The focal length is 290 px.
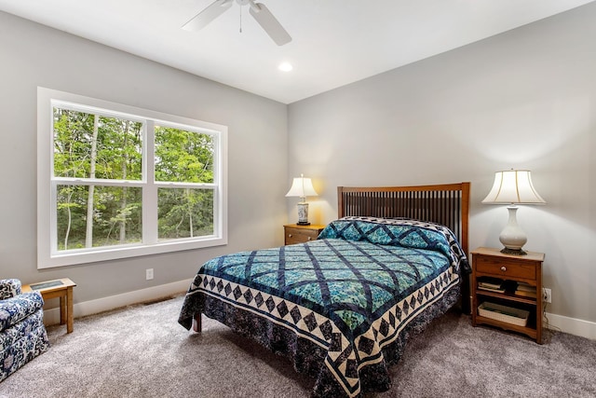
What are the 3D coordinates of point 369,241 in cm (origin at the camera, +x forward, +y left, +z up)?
(305, -74, -44)

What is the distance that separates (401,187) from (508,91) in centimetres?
134

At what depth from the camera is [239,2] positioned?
2.09 metres

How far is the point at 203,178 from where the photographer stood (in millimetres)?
3871

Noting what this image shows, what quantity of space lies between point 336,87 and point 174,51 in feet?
6.94

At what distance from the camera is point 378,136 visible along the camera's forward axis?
3.73m

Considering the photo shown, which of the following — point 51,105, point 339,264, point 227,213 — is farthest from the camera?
point 227,213

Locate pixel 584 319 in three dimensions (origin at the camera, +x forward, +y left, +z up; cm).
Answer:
(240, -234, -98)

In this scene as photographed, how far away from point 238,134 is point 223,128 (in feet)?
0.84

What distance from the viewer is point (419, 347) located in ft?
7.16

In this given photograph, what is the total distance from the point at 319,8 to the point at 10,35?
260cm

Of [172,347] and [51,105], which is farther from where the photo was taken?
[51,105]

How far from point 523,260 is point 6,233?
13.8ft

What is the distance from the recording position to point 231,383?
178 centimetres

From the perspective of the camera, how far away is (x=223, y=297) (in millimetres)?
2094

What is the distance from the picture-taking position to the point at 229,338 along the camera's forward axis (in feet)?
7.64

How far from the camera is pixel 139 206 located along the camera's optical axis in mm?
3291

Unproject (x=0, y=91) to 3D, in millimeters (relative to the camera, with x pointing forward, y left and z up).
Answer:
(2428, 2458, 885)

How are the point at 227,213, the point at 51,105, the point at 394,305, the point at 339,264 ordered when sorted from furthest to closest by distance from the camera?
the point at 227,213
the point at 51,105
the point at 339,264
the point at 394,305

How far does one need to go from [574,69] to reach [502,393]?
2584 mm

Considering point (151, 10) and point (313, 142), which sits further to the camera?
point (313, 142)

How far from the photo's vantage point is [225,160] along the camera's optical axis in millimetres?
3979

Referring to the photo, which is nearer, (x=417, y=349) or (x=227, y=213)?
(x=417, y=349)
